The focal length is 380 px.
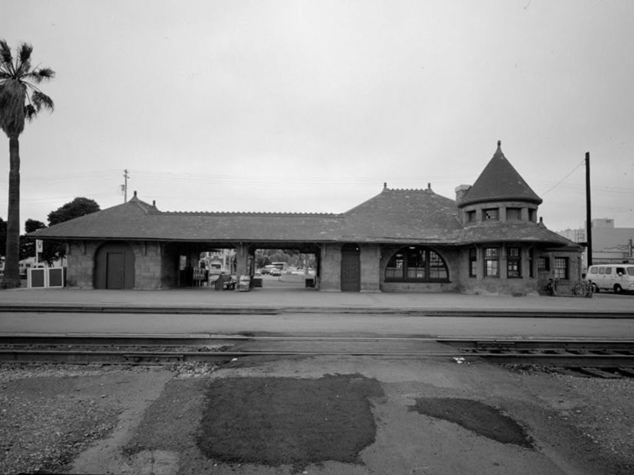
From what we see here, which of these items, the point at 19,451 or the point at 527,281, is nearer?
the point at 19,451

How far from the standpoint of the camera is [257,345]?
27.9 ft

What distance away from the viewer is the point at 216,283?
24754mm

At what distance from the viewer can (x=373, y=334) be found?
9775mm

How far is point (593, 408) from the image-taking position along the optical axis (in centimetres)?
534

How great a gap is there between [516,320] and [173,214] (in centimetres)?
2181

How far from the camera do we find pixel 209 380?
19.5 ft

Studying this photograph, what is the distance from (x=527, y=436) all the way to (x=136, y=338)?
763 centimetres

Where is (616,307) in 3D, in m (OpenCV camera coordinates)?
(13.40, 3.14, 17.44)

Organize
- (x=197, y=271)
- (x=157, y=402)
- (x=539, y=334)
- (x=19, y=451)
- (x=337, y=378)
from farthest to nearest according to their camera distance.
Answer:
(x=197, y=271)
(x=539, y=334)
(x=337, y=378)
(x=157, y=402)
(x=19, y=451)

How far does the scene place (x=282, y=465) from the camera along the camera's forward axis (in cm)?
360

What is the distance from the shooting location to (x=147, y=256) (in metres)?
23.3

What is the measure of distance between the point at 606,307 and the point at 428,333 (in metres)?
12.2

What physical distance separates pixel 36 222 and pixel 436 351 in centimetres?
5568

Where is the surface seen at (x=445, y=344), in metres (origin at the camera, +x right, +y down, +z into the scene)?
(2.95, 2.46, 8.79)

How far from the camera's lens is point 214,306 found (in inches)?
593

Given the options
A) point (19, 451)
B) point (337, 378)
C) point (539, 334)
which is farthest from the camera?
point (539, 334)

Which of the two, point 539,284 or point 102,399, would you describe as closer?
point 102,399

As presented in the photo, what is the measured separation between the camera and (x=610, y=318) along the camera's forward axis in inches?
562

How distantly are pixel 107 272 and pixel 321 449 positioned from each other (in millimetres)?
23720

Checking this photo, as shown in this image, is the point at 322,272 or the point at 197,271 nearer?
the point at 322,272

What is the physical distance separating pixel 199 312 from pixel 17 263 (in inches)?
744

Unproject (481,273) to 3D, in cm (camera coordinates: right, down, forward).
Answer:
(991, 218, 2318)
